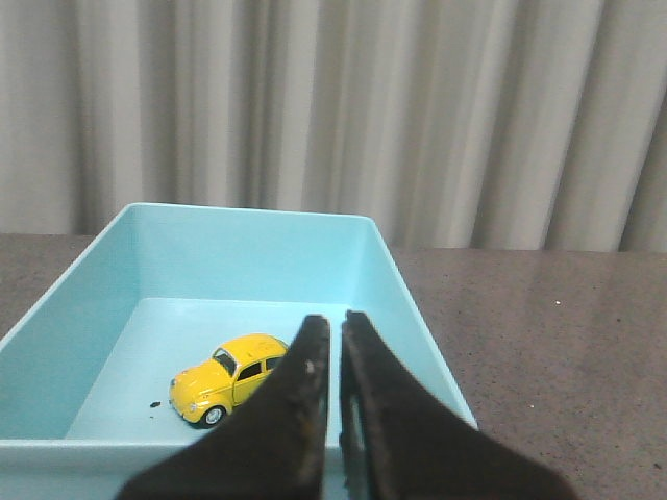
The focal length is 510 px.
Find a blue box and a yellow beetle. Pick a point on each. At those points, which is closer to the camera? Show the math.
Blue box: at (177, 280), depth: about 51.6 cm
Yellow beetle: at (204, 393), depth: about 35.8 cm
Comparison: 35.8 < 51.6
Closer to the camera: yellow beetle
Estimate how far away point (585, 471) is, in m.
0.369
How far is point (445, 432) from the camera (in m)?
0.065
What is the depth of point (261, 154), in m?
0.700
